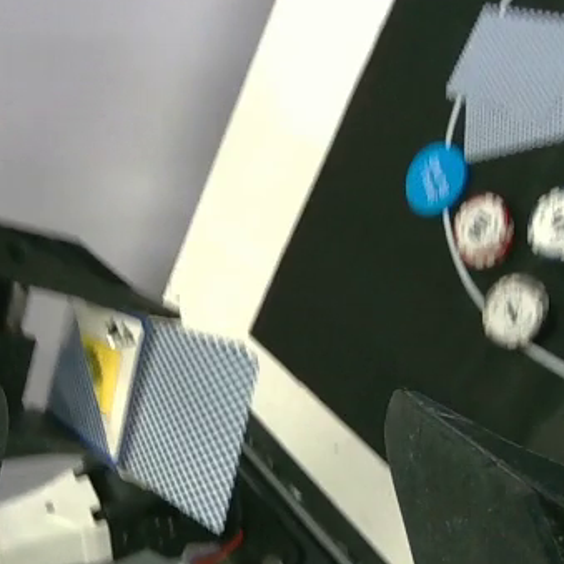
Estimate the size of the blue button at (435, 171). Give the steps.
True size ≈ 5.6 cm
Endpoints: (435, 142), (435, 215)
Apparent size = 215 − 142 = 73 px
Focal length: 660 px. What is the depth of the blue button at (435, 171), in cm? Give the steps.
Depth = focal length × true size / apparent size = 660 × 5.6 / 73 = 50.6 cm
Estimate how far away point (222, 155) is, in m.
0.71
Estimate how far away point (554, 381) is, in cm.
39.5
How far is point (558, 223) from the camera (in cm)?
38.6
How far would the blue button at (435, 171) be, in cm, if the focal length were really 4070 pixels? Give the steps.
Depth = focal length × true size / apparent size = 4070 × 5.6 / 73 = 312.2 cm
